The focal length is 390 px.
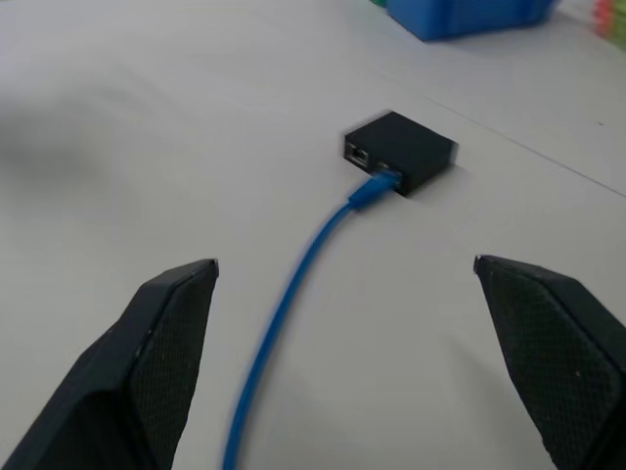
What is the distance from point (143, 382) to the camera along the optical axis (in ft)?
0.194

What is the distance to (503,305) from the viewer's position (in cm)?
8.9

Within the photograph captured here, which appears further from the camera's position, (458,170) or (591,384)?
(458,170)

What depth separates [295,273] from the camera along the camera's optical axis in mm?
187

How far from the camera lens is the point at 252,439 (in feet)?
0.459

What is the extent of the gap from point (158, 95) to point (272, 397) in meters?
0.270

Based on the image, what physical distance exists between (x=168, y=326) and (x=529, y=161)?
260 millimetres

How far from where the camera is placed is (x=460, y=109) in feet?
0.984

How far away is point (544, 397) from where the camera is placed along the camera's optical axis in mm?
73

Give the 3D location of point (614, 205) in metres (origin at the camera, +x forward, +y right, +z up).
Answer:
(0.225, 0.181, 0.018)

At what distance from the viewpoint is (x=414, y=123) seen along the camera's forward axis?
0.250m

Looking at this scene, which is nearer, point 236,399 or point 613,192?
point 236,399

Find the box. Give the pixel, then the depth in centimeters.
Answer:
(399, 151), 23.0 centimeters

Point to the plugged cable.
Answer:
[292,293]

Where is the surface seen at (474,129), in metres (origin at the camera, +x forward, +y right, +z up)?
(0.279, 0.121, 0.076)

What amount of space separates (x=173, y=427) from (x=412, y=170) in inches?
7.21

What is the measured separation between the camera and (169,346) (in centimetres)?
6.8

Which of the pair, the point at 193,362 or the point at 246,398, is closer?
the point at 193,362

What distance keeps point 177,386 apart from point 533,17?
1.596 feet
